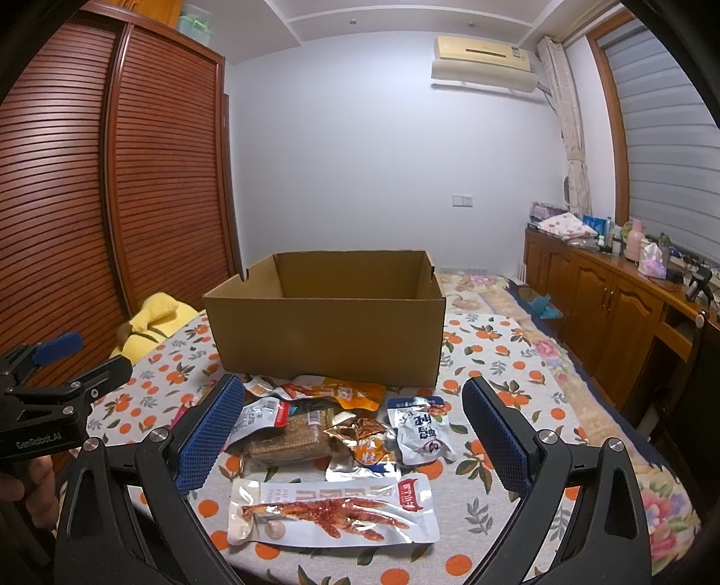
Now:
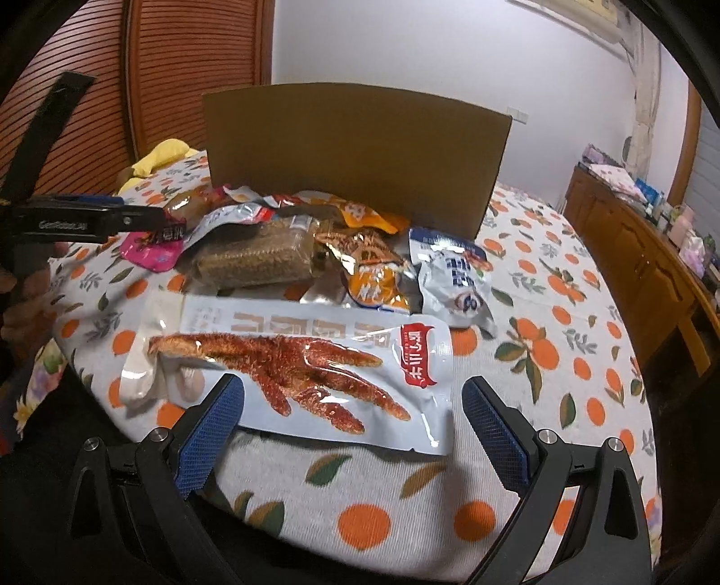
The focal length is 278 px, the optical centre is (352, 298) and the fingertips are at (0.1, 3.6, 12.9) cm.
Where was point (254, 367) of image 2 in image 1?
[315, 517]
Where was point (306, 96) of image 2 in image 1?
[291, 308]
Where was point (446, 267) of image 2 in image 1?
[414, 425]
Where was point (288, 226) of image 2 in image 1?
[306, 422]
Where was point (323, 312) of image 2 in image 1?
[349, 484]
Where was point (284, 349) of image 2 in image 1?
[332, 505]
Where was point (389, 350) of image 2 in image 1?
[392, 496]
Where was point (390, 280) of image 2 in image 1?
[380, 446]
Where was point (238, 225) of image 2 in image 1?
[274, 427]
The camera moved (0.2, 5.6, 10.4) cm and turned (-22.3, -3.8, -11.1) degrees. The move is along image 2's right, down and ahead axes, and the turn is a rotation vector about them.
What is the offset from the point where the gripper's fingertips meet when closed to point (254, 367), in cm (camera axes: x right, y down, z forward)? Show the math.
Same point in image 1: (315, 517)
Lens distortion: too large to triangulate
Depth by eye ≈ 11.8 cm
Right of the camera ≈ -4.5 cm
Down from the camera ≈ 3.2 cm
From the fingertips = (right, down, depth) − fingertips = (-4.5, 3.2, 11.8) − (0.1, 3.6, 12.9) = (-4.6, -0.4, -1.1) cm
Would closing now pinch that exact spot? maybe
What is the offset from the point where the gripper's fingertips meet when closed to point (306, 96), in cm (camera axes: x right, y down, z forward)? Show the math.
Same point in image 1: (291, 308)
Lens distortion: too large to triangulate
Depth by eye ≈ 19.0 cm
Right of the camera ≈ -3.9 cm
Down from the camera ≈ -17.3 cm
From the fingertips = (right, down, depth) − fingertips = (-3.9, -17.3, 19.0) − (0.1, 3.6, 12.9) = (-4.0, -20.9, 6.1) cm
Would closing now pinch that exact spot? no
